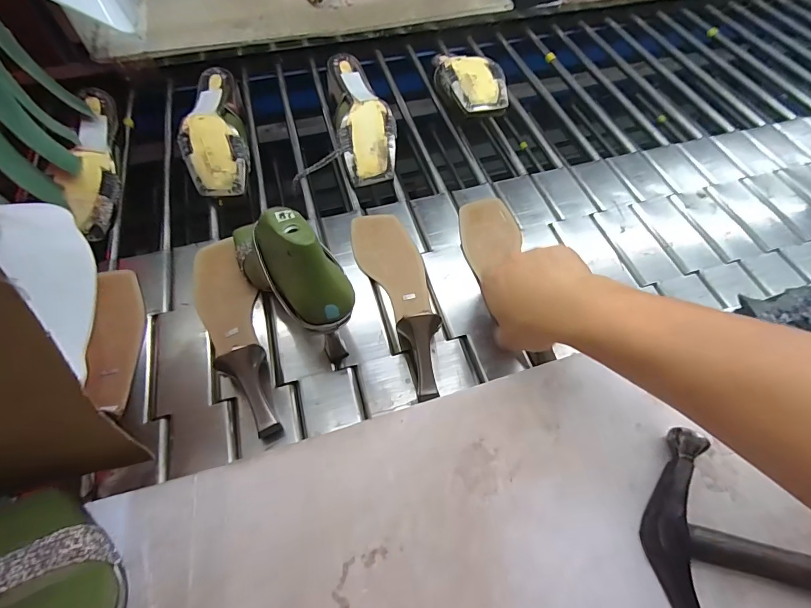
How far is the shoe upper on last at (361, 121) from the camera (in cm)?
60.2
